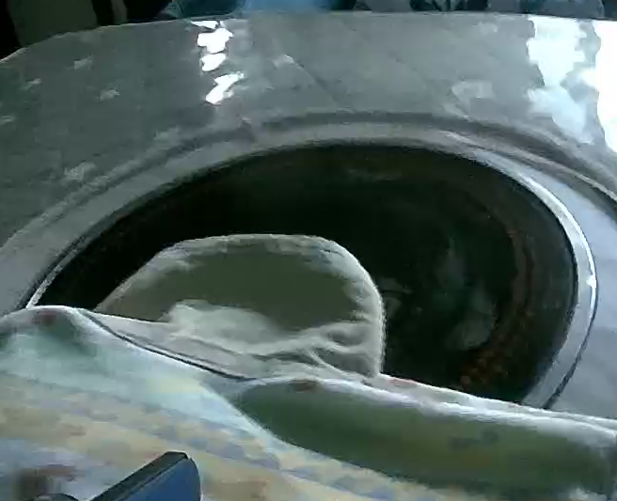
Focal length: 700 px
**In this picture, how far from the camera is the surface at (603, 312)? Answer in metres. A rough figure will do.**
0.22 metres

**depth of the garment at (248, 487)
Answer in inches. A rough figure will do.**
6 inches

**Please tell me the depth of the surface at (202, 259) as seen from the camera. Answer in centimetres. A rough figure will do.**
26 centimetres

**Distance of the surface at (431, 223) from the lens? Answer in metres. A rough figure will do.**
0.28 metres

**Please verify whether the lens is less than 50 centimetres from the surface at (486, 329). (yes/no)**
yes

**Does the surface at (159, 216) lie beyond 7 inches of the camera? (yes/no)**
yes

